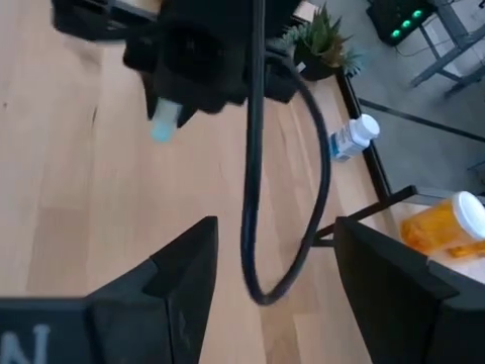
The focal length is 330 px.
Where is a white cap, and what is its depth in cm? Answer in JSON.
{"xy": [474, 218], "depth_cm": 29.2}
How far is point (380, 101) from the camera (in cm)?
271.4
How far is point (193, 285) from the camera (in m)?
0.080
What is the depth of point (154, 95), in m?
0.284
